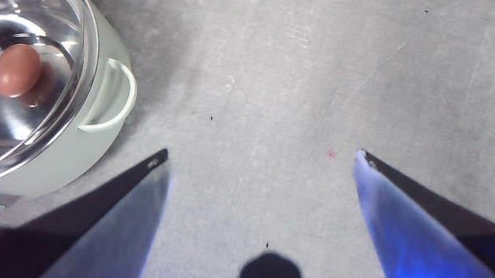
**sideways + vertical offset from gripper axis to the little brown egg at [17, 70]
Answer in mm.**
255 left and 50 down

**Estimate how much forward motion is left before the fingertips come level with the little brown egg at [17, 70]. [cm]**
24.8

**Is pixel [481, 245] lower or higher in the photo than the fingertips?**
lower

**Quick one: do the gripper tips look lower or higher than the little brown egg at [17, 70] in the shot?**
lower

